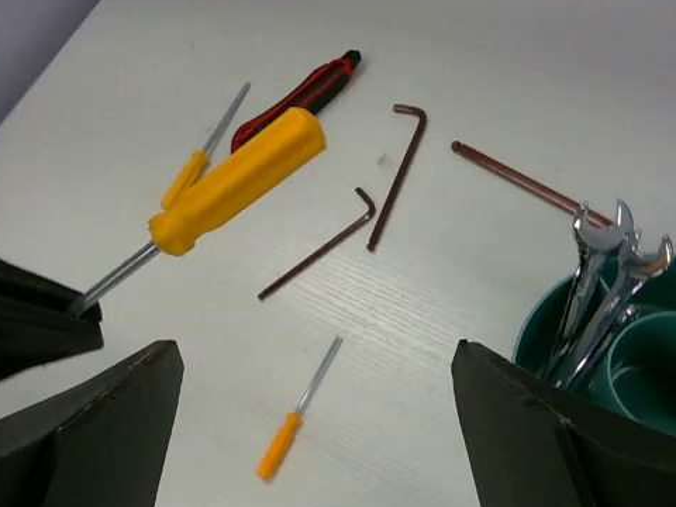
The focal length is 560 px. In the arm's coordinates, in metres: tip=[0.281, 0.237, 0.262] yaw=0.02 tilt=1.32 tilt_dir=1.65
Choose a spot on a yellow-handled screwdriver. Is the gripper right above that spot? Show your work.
Yellow-handled screwdriver: at (197, 207)
Where the gripper would land: (414, 471)
Offset right in the image ≈ -0.039 m
Offset up in the image ≈ 0.053 m
Image right, in the arm's axes = (cos(yaw), sin(yaw)) = (cos(0.02), sin(0.02)) = (1.000, 0.020)
Image up, in the arm's axes = (-sin(yaw), cos(yaw)) = (-0.020, 1.000)
Move = offset right * image right + offset up * image up = -0.039 * (1.000, 0.020) + 0.053 * (-0.020, 1.000) = (-0.040, 0.052) m
New position = tip + move = (0.281, 0.237) + (-0.040, 0.052) = (0.241, 0.289) m
Length of the move = sqrt((-0.040)^2 + 0.052^2) = 0.066 m
Lined up (within 0.02 m)? 0.066 >= 0.02, so no
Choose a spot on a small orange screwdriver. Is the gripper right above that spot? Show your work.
Small orange screwdriver: at (288, 431)
Where the gripper would land: (414, 471)
Offset right in the image ≈ -0.088 m
Offset up in the image ≈ 0.031 m
Image right, in the arm's axes = (cos(yaw), sin(yaw)) = (cos(0.02), sin(0.02)) = (1.000, 0.020)
Image up, in the arm's axes = (-sin(yaw), cos(yaw)) = (-0.020, 1.000)
Move = offset right * image right + offset up * image up = -0.088 * (1.000, 0.020) + 0.031 * (-0.020, 1.000) = (-0.089, 0.029) m
New position = tip + move = (0.281, 0.237) + (-0.089, 0.029) = (0.192, 0.266) m
Length of the move = sqrt((-0.089)^2 + 0.029^2) = 0.094 m
Lined up (within 0.02 m)? 0.094 >= 0.02, so no
